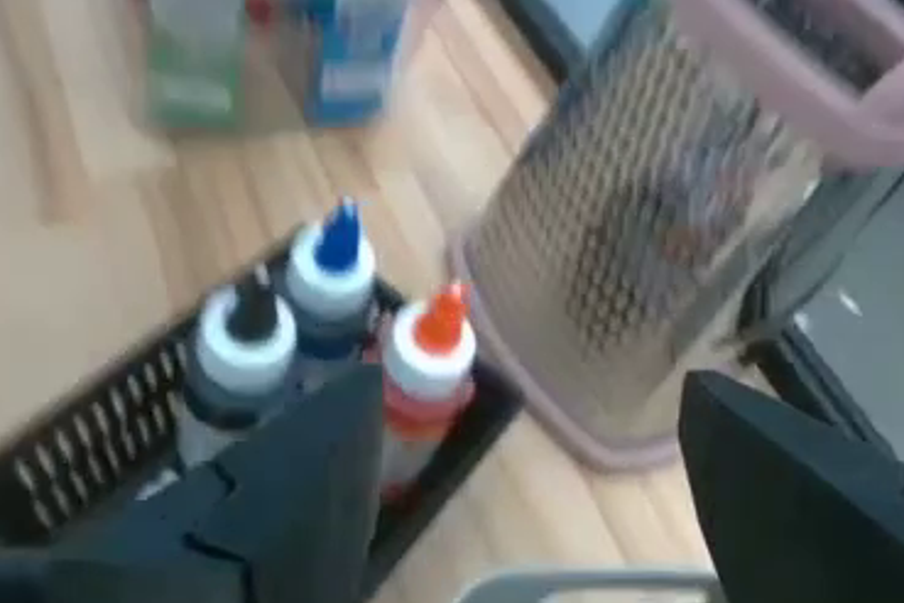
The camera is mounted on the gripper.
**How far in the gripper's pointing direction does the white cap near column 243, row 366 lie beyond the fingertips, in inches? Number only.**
4

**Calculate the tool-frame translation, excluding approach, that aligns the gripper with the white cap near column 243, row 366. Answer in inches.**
left by 3 / down by 2

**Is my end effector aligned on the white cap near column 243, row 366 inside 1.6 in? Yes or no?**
no

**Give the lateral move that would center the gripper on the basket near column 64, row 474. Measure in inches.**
left by 6

